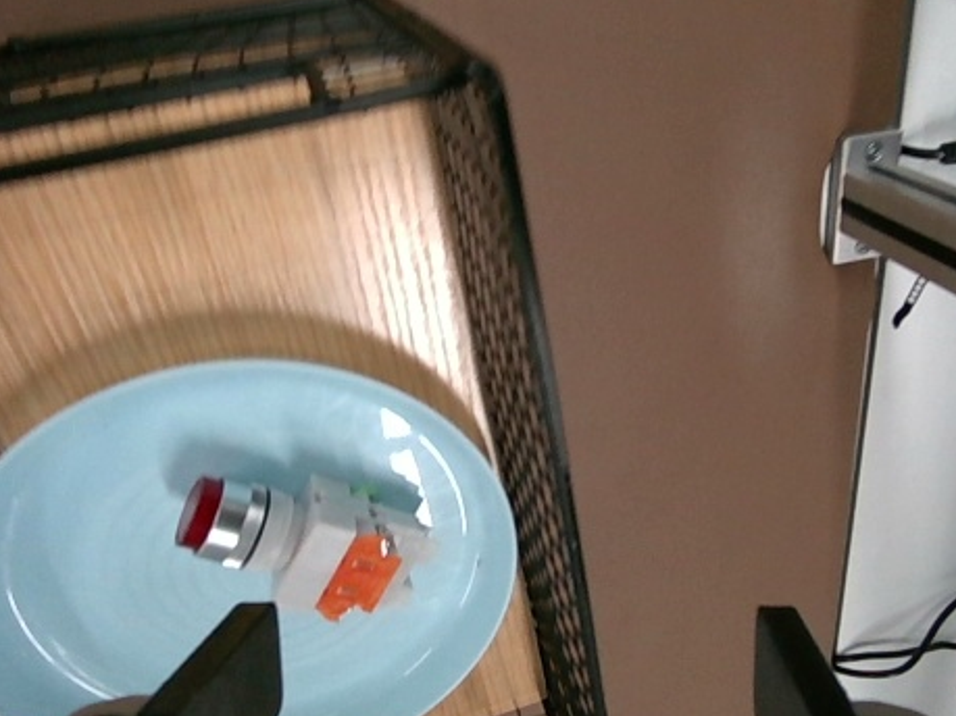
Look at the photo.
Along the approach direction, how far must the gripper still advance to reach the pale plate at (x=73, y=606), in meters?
0.113
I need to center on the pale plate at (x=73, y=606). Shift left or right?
left
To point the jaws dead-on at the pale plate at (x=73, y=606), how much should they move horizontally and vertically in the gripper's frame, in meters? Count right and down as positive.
-0.163, 0.039
